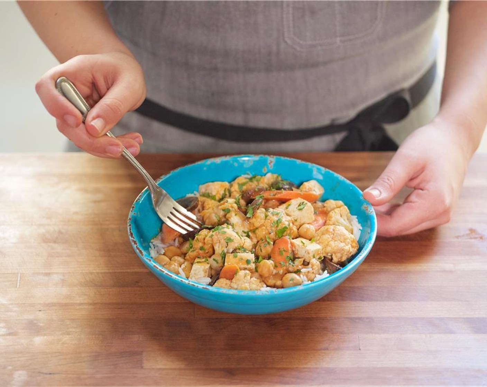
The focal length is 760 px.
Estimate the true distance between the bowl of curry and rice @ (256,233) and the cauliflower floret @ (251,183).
approx. 0.071 m
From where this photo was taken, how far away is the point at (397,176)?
approx. 0.637 m
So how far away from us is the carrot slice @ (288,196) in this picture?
approx. 0.631 m
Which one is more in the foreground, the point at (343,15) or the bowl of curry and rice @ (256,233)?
the bowl of curry and rice @ (256,233)
